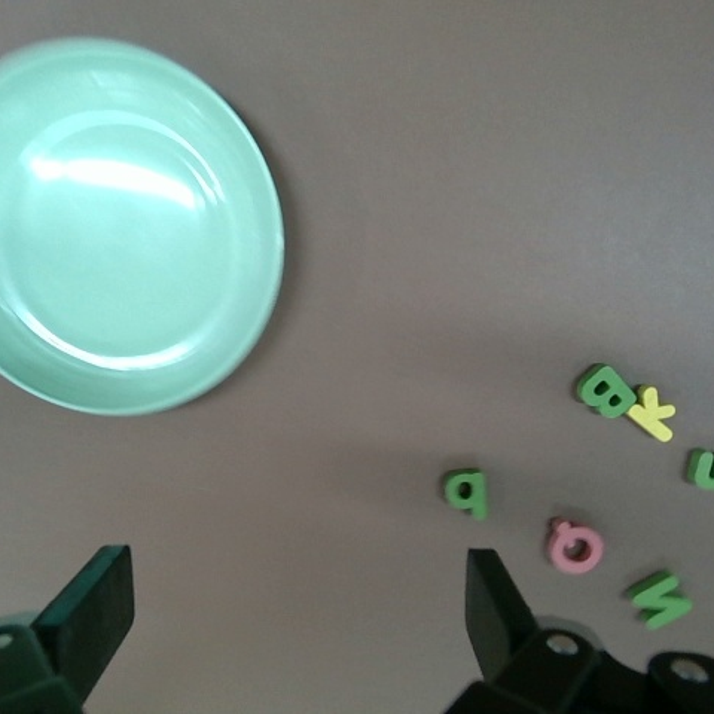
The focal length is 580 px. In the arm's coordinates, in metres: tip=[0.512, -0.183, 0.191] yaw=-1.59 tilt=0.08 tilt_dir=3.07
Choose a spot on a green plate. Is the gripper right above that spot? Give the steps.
Green plate: pixel (100, 223)
Spot straight below the gripper: (320, 409)
Offset right in the image ≈ -0.126 m
Offset up in the image ≈ 0.116 m
Image right, in the arm's axes = (cos(yaw), sin(yaw)) = (cos(-1.59), sin(-1.59)) = (-0.019, -1.000)
Image up, in the arm's axes = (-sin(yaw), cos(yaw)) = (1.000, -0.019)
Move = offset right × image right + offset up × image up = -0.126 × (-0.019, -1.000) + 0.116 × (1.000, -0.019) = (0.118, 0.124) m
New position = tip + move = (0.512, -0.183) + (0.118, 0.124) = (0.630, -0.059) m
Length of the move = √(0.118² + 0.124²) = 0.171 m
Lined up (within 0.02 m)? 0.171 ≥ 0.02, so no
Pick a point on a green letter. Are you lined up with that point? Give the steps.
Green letter: pixel (466, 493)
Spot straight below the gripper: (320, 409)
Offset right in the image ≈ 0.093 m
Offset up in the image ≈ -0.056 m
Image right, in the arm's axes = (cos(yaw), sin(yaw)) = (cos(-1.59), sin(-1.59)) = (-0.019, -1.000)
Image up, in the arm's axes = (-sin(yaw), cos(yaw)) = (1.000, -0.019)
Move = offset right × image right + offset up × image up = 0.093 × (-0.019, -1.000) + (-0.056) × (1.000, -0.019) = (-0.058, -0.092) m
New position = tip + move = (0.512, -0.183) + (-0.058, -0.092) = (0.454, -0.275) m
Length of the move = √((-0.058)² + (-0.092)²) = 0.109 m
Lined up (within 0.02 m)? 0.109 ≥ 0.02, so no
